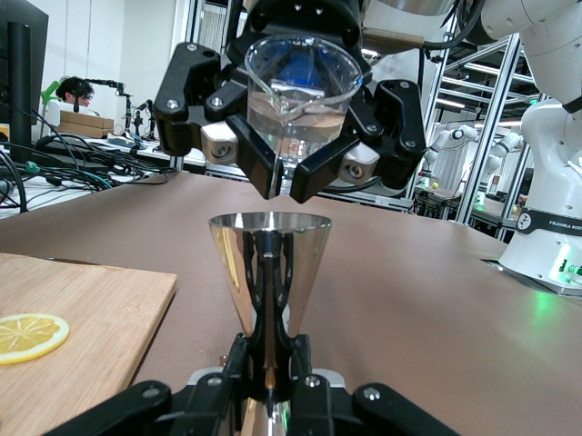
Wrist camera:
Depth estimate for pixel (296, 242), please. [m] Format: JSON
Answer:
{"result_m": 0.116}
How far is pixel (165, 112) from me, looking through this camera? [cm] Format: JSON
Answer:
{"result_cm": 19.1}
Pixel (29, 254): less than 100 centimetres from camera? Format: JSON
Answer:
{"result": true}
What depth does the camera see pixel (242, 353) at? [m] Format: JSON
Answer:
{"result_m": 0.141}
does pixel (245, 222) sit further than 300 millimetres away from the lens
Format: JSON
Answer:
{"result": false}
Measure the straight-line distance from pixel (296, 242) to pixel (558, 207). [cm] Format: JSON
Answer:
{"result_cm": 81.1}
